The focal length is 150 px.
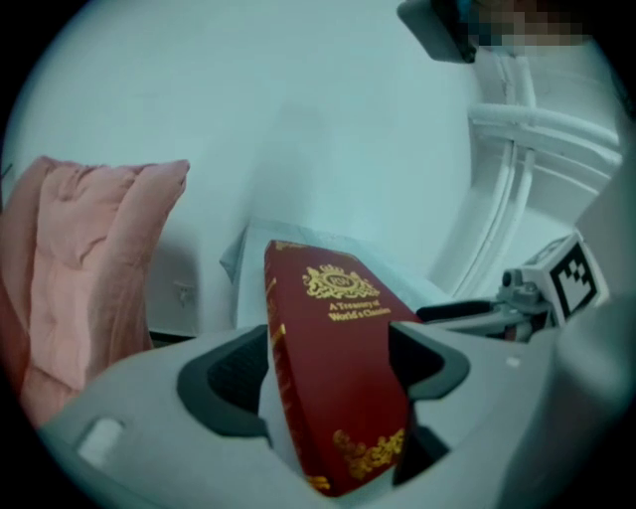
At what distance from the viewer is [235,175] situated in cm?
38.1

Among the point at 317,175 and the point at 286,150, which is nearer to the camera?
the point at 286,150

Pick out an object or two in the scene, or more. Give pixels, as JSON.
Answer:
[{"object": "book", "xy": [338, 357]}]

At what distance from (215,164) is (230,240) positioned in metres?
0.245

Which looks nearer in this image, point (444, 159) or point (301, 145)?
point (301, 145)

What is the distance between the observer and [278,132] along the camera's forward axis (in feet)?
1.222

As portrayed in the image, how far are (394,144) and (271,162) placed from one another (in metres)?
0.526

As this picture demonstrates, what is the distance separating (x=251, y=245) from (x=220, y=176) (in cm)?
26.0

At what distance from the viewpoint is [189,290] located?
0.458 m

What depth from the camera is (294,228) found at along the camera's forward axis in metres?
0.512

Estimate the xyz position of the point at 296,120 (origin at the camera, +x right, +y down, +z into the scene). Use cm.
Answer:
(-8.1, -41.8, 37.2)

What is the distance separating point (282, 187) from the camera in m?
0.458

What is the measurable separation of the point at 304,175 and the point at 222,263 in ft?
1.403

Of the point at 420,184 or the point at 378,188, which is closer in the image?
the point at 378,188

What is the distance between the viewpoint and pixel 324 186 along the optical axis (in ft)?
1.682

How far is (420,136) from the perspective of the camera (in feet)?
1.837

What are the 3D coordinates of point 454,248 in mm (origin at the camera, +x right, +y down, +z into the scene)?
(1275, -56, 1162)

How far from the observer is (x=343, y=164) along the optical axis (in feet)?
1.642
